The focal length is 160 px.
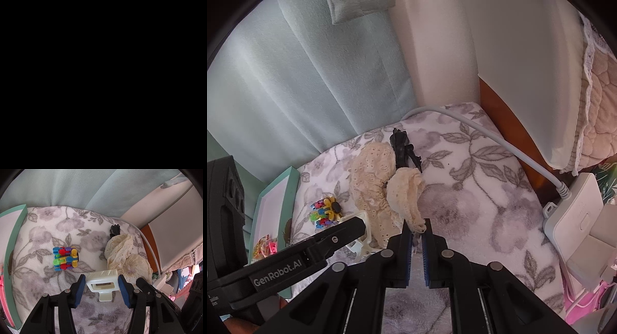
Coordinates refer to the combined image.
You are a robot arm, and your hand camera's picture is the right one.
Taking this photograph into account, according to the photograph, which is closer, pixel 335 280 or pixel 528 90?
pixel 335 280

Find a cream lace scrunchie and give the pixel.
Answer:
(406,195)

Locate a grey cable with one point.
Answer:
(501, 141)

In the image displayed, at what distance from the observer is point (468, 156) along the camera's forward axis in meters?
0.192

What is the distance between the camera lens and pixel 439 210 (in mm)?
168

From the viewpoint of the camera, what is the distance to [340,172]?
0.841ft

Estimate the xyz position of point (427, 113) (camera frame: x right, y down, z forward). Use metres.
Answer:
(0.022, -0.118, 0.261)

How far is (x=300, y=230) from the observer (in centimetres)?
22.1

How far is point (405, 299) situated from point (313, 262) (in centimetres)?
10.5

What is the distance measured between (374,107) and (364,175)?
153 millimetres

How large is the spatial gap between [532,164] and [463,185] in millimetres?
82

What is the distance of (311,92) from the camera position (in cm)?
18.4

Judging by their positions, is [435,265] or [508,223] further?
[508,223]

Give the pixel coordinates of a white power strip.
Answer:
(576, 213)

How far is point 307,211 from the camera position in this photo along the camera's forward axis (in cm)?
23.9

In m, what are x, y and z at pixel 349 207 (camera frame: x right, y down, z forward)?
(-0.094, 0.038, 0.211)

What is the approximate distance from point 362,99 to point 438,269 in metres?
0.252

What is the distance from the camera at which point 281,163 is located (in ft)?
0.956

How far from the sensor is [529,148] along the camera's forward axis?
0.136 m

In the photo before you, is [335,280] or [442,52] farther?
[442,52]
